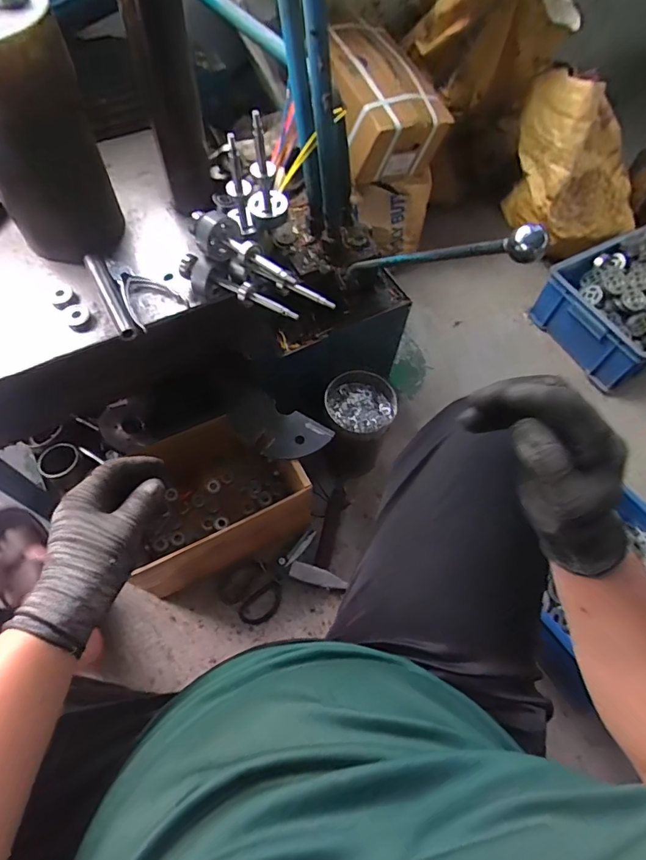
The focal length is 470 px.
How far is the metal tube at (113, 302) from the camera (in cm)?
60.0
